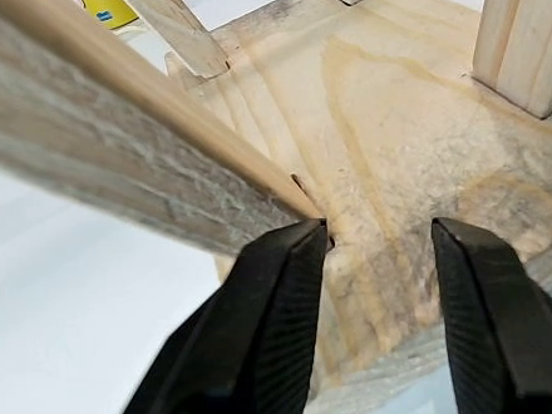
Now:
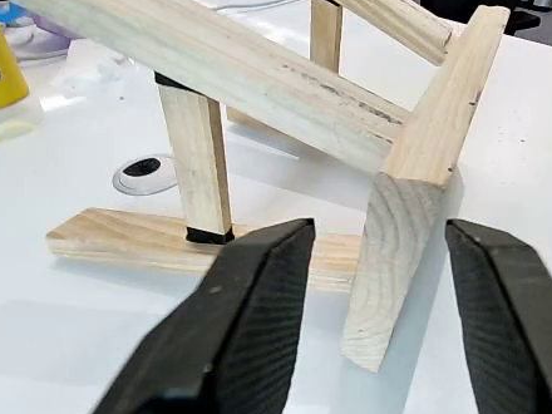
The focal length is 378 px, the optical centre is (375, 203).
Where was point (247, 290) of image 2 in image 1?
on the gripper
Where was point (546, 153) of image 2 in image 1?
out of view
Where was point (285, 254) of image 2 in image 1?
on the gripper
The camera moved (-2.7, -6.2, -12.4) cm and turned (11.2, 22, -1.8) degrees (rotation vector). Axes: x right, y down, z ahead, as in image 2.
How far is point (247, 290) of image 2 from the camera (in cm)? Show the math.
Match in image 1: it moves with the camera, so can't triangulate
Estimated depth ≈ 6.4 cm
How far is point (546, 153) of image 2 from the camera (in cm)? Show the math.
Match in image 1: out of view, so can't triangulate
Estimated depth ≈ 39.5 cm
